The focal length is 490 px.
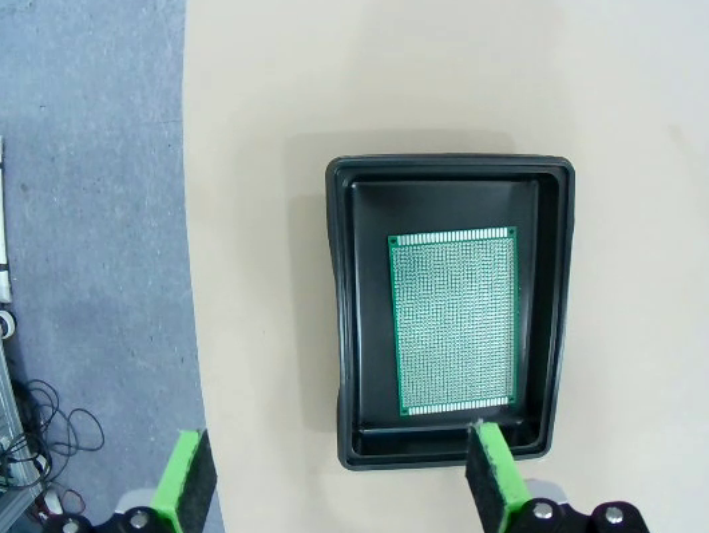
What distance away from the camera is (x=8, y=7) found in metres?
1.005

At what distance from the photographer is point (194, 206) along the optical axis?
0.937 feet

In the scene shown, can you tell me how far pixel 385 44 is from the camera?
0.268m

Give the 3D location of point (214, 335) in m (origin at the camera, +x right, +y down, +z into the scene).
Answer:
(-0.090, 0.044, 0.300)

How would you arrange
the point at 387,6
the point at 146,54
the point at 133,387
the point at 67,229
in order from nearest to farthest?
the point at 387,6
the point at 146,54
the point at 67,229
the point at 133,387

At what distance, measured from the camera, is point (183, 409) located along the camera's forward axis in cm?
123.3

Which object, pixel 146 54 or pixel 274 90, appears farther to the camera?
pixel 146 54

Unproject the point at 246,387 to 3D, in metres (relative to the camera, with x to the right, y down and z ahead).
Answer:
(-0.071, 0.080, 0.307)

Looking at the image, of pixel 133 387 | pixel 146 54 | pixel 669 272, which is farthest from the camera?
pixel 133 387

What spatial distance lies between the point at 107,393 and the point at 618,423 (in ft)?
4.302

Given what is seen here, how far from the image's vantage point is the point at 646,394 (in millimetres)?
313

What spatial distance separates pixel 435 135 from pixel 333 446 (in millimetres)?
214

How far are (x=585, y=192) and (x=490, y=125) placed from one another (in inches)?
3.01

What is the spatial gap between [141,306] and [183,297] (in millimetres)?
127

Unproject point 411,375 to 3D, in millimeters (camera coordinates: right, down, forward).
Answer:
(37, 70, 304)

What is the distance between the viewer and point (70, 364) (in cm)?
121.2

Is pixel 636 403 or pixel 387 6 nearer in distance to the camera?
pixel 387 6

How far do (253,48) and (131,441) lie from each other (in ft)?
4.354

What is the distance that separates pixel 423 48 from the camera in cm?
26.9

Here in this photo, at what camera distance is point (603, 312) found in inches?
11.81

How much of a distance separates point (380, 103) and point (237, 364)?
0.187m

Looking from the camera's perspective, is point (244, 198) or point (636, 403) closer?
point (244, 198)

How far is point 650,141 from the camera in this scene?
0.279 m
